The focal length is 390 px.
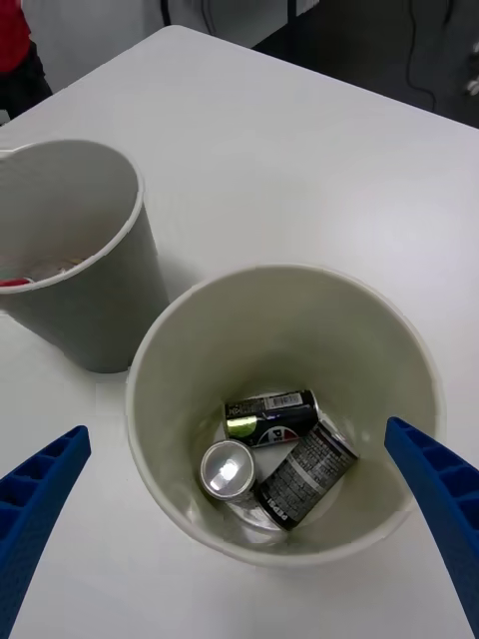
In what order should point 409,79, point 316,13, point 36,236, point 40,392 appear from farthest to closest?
1. point 316,13
2. point 409,79
3. point 40,392
4. point 36,236

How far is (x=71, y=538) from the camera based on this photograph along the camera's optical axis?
16.73 inches

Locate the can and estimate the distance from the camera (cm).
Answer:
(228,469), 35.5 cm

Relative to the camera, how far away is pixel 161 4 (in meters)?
1.93

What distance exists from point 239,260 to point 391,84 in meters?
2.15

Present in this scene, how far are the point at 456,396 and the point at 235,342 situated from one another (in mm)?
290

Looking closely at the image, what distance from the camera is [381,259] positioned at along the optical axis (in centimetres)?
57.7

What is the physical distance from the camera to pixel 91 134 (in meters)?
0.80

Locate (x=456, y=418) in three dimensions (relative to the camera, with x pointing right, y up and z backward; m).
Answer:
(0.258, -0.113, -0.454)

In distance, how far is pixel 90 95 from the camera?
872 millimetres

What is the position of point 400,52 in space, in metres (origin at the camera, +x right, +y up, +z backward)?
(0.987, 1.614, -2.313)

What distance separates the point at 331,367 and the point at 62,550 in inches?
13.70

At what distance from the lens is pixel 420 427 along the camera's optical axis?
25.2cm

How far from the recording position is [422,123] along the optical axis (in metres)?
0.72

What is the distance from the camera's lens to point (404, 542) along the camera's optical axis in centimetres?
40.0

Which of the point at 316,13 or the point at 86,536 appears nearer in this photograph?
the point at 86,536

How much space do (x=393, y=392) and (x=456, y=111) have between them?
2.25 m

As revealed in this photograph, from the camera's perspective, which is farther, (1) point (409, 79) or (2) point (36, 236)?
(1) point (409, 79)
